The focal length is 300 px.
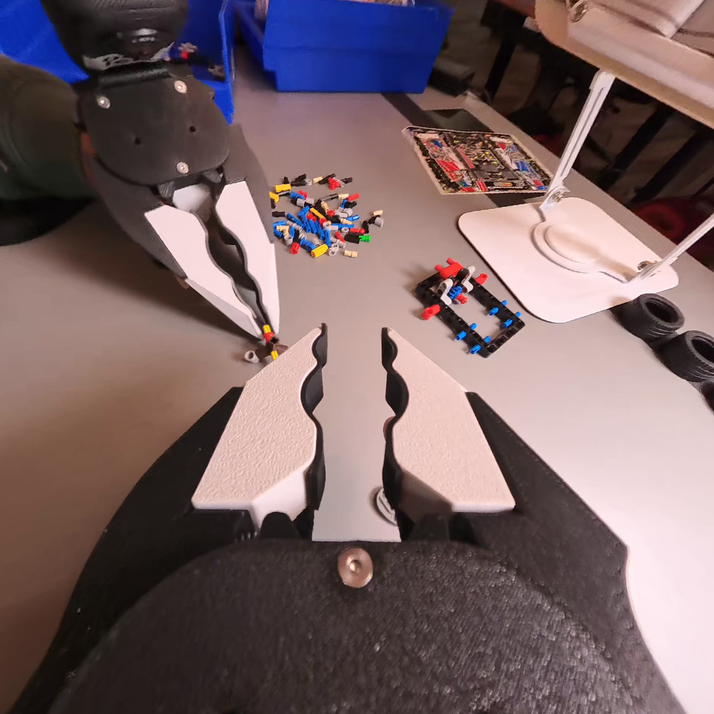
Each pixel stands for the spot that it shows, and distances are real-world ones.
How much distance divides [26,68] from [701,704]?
0.55 meters

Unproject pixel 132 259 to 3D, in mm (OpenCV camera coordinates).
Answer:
(-190, -82, 254)

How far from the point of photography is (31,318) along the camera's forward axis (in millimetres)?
214

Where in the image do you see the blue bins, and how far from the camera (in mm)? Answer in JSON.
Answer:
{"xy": [347, 46], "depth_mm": 439}

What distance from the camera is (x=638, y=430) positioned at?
0.766 ft

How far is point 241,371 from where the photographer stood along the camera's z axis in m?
0.21

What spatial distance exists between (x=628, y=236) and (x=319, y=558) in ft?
1.66

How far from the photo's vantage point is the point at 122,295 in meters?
0.23

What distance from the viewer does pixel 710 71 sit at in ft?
0.59

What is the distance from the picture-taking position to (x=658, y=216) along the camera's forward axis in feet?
4.40

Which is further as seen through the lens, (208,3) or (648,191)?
(648,191)

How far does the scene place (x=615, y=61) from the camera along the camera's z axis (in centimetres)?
22.4

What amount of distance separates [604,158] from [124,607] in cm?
268.4

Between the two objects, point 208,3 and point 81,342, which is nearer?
point 81,342

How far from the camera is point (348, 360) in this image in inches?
9.12

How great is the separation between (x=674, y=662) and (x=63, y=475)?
34.8 centimetres

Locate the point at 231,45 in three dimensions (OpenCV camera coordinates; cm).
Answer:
(-16.9, -41.7, 40.2)

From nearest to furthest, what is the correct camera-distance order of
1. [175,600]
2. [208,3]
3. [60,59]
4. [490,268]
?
1. [175,600]
2. [490,268]
3. [60,59]
4. [208,3]

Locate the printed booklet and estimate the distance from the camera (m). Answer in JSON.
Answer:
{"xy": [479, 162], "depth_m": 0.431}
